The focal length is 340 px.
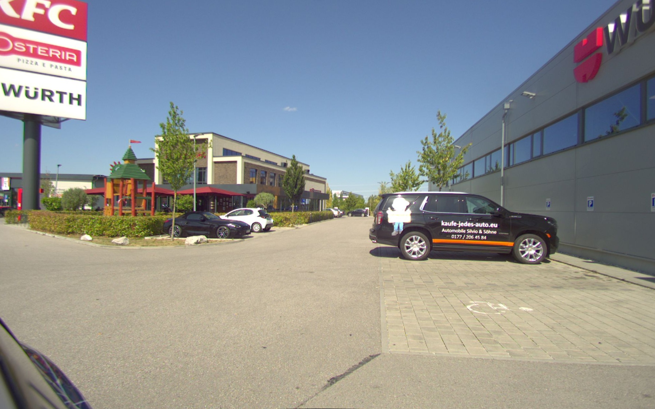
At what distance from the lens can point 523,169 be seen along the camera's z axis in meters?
14.5

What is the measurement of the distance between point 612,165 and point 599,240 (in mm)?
2046

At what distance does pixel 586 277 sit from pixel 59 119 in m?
43.4

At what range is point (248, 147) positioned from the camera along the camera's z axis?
4440cm

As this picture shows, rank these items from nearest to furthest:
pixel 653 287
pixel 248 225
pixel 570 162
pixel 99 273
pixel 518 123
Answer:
1. pixel 653 287
2. pixel 99 273
3. pixel 570 162
4. pixel 518 123
5. pixel 248 225

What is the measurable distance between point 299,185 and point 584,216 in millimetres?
23693

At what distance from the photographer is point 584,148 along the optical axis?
10.2m

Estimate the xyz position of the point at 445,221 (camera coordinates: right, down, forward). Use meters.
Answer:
(3.47, 0.49, 9.59)

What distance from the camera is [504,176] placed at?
16.5 m

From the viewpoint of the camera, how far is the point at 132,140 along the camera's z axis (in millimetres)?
21386

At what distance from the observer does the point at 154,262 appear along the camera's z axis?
9.34 meters

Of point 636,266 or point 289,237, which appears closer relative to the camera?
point 636,266

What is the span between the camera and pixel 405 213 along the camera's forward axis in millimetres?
9682

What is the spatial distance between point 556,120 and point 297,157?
22.2 metres

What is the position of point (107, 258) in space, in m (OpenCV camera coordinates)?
(-6.38, 1.61, 10.11)

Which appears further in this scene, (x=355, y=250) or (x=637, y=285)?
(x=355, y=250)

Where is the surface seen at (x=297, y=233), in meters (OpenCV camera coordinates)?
(-1.49, 1.81, 20.71)

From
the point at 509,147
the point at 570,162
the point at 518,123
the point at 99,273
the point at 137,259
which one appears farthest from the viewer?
the point at 509,147

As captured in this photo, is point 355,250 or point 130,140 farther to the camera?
point 130,140

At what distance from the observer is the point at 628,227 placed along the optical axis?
8.39m

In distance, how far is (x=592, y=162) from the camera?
386 inches

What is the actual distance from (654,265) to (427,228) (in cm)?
500

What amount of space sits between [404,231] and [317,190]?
49648 millimetres
